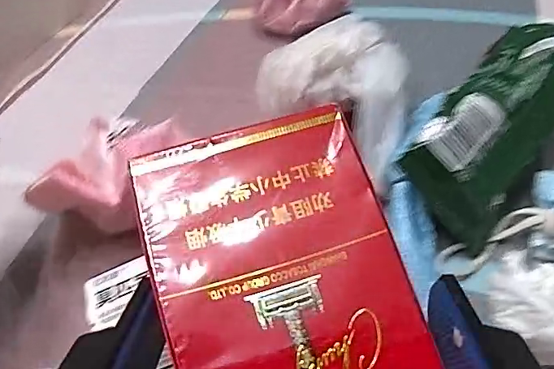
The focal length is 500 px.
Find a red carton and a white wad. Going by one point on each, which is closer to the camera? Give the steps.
Red carton: at (291, 281), depth ~ 10.8 cm
White wad: at (547, 298), depth ~ 14.5 cm
Depths: 10.8 < 14.5
Closer to the camera: red carton
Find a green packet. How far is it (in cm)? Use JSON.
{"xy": [498, 127], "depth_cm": 19.3}
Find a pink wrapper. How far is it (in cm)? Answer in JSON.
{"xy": [88, 188], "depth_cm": 21.2}
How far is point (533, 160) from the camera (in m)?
0.224
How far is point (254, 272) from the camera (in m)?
0.109
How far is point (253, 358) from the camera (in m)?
0.100
